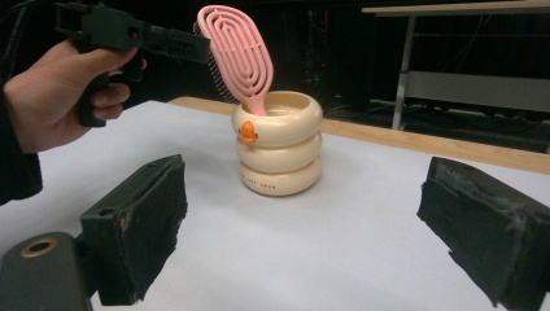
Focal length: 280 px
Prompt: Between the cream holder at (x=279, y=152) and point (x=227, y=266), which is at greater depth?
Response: cream holder at (x=279, y=152)

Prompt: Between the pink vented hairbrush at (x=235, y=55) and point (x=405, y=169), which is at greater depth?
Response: point (x=405, y=169)

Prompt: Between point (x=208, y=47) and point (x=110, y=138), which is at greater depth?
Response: point (x=110, y=138)

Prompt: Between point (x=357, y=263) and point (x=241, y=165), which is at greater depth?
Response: point (x=241, y=165)

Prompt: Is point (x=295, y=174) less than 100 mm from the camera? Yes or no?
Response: no

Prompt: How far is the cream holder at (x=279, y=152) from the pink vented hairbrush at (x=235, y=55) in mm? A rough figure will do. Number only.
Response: 115

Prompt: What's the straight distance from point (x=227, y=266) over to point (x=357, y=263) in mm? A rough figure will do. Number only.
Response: 113

